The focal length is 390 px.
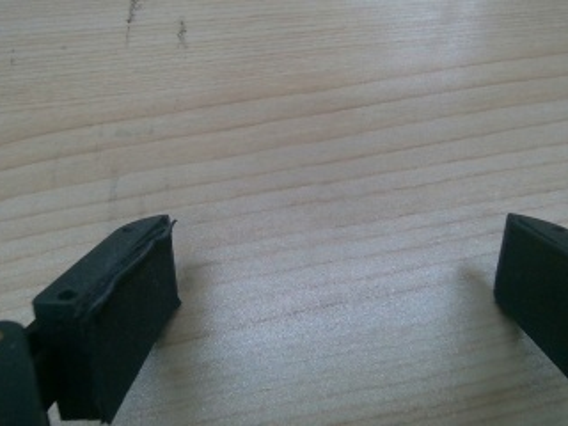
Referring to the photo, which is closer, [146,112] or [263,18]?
[146,112]

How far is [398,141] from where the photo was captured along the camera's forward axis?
12.5 centimetres

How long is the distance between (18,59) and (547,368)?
200mm

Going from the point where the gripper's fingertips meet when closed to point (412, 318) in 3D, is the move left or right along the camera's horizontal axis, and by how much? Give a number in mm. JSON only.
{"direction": "right", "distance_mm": 21}

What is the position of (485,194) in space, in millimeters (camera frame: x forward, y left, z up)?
(115, -61, 6)

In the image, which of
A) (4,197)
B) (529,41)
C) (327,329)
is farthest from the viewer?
(529,41)

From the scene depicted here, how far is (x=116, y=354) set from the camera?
67 mm

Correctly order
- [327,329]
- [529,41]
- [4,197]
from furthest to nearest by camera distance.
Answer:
[529,41]
[4,197]
[327,329]

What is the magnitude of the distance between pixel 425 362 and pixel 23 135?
142 mm

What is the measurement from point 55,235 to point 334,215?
8.2cm

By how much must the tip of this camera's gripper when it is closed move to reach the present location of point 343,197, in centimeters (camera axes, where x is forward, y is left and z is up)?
(0.3, -0.5, 1.2)

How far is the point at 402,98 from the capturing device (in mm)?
133

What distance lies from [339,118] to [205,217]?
0.06 meters

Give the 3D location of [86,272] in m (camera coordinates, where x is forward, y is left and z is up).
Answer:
(0.067, 0.034, -0.010)

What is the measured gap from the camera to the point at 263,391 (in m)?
0.09

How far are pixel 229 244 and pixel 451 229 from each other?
0.06 metres

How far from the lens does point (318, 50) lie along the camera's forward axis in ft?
0.47

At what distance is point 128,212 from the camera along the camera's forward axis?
0.12 m

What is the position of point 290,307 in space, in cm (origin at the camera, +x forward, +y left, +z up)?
(10.2, -0.2, -2.5)

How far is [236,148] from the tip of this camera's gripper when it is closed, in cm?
4.2

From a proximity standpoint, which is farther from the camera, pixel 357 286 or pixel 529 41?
pixel 529 41

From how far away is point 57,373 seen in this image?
6.1 centimetres

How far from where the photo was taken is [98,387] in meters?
0.06

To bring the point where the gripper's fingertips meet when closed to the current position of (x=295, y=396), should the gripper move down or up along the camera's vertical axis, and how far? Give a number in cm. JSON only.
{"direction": "down", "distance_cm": 3.7}

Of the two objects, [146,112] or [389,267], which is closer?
[389,267]

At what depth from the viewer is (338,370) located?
0.10 m

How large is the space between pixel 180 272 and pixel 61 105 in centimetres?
7.9
